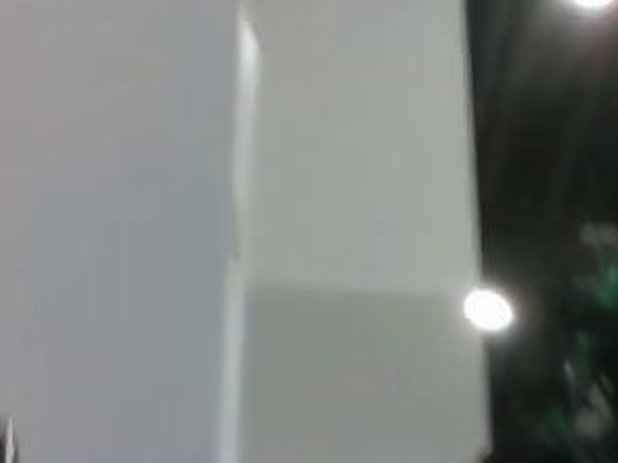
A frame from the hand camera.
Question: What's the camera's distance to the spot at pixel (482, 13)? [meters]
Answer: 3.87 m

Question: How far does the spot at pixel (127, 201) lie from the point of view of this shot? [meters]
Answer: 0.89 m

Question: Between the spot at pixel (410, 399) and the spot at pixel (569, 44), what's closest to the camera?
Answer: The spot at pixel (410, 399)

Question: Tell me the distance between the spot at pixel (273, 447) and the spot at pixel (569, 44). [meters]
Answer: 2.40 m

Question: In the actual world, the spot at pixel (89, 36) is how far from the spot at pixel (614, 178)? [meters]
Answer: 3.44 m

